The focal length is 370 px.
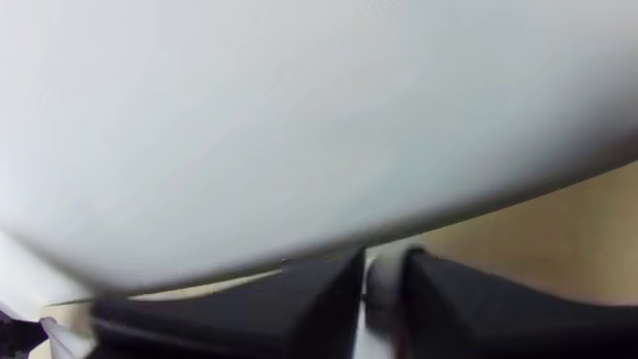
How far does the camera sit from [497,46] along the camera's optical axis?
0.481 feet

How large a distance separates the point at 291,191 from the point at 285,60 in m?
0.092

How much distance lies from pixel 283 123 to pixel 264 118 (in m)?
0.011

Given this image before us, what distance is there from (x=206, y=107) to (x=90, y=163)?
11.8 cm

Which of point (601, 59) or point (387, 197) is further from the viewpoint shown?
point (387, 197)

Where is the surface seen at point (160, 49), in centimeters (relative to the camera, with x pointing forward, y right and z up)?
(16.4, -8.1, 6.2)

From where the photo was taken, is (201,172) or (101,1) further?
(201,172)

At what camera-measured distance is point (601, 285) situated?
12.9 cm

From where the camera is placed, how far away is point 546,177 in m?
0.204

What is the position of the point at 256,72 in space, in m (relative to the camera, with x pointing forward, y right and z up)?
(0.171, -0.031, 0.050)

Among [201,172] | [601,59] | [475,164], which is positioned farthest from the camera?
[201,172]

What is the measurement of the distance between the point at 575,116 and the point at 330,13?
143mm

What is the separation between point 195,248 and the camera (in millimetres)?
299

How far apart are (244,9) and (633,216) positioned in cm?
20.8

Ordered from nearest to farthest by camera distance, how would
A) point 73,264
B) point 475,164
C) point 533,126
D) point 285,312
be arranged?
1. point 285,312
2. point 533,126
3. point 475,164
4. point 73,264

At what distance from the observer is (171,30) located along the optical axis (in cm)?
15.7

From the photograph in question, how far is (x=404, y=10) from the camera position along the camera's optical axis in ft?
0.463

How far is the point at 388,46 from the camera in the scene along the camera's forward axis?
15.5 centimetres

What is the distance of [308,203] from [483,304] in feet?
0.626

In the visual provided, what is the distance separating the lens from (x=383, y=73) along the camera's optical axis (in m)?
0.165

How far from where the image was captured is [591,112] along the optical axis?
164 mm

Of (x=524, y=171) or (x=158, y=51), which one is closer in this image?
(x=158, y=51)

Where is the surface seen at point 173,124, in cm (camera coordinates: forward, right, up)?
(20.0, -8.4, 3.0)
